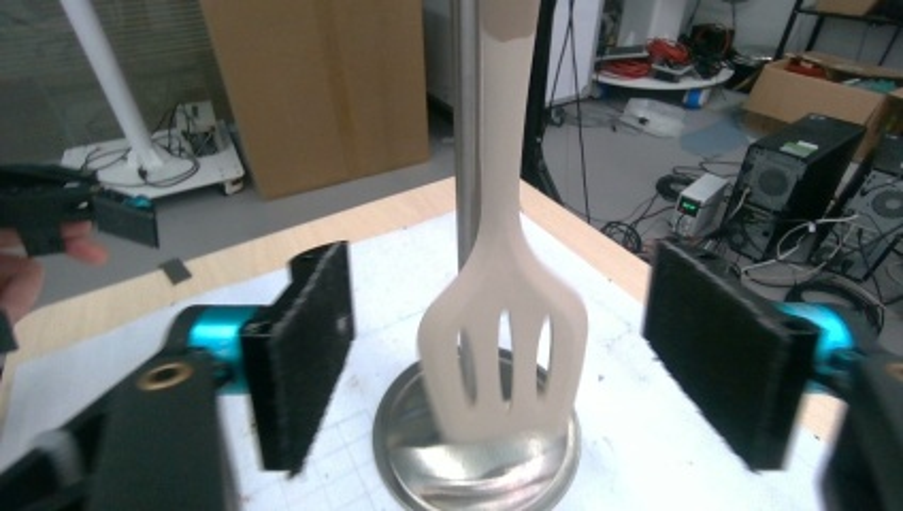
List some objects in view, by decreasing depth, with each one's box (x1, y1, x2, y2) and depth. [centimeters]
- red cable bundle: [603, 60, 652, 79]; 258.8 cm
- red cable bundle: [647, 38, 690, 66]; 252.5 cm
- cardboard box: [743, 53, 903, 160]; 210.8 cm
- cardboard box: [200, 0, 428, 198]; 172.4 cm
- white power supply box: [671, 175, 728, 236]; 150.6 cm

